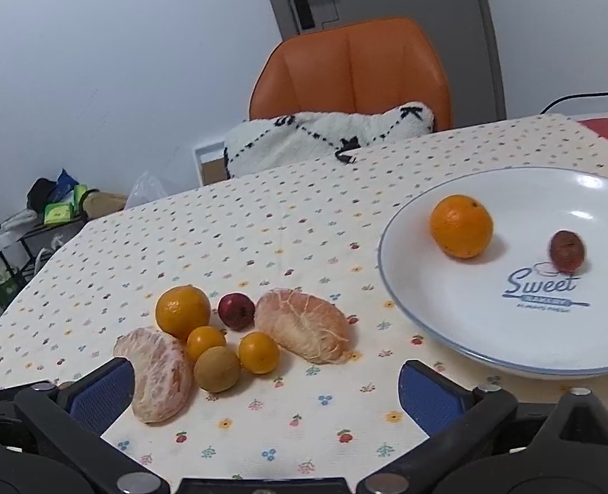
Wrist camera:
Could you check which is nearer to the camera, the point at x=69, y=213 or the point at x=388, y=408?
point at x=388, y=408
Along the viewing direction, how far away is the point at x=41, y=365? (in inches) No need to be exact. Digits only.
11
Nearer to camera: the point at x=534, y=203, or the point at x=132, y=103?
point at x=534, y=203
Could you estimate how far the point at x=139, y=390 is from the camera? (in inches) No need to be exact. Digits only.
9
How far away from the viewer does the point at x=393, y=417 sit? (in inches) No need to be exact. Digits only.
7
